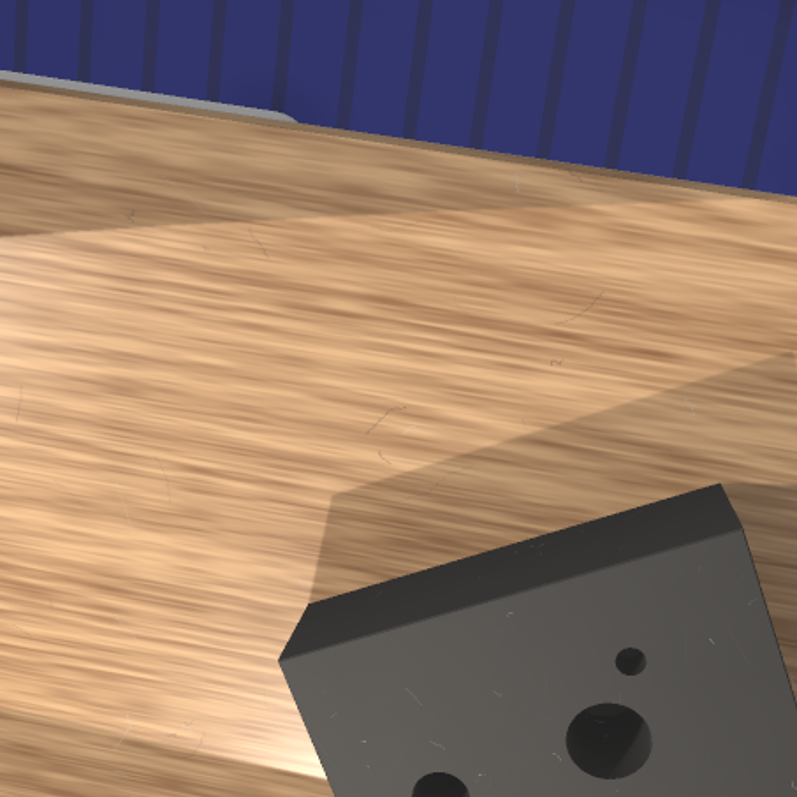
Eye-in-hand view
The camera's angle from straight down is 16 degrees.
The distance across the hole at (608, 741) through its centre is 1 inch.
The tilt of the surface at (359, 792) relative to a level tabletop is 0 degrees.
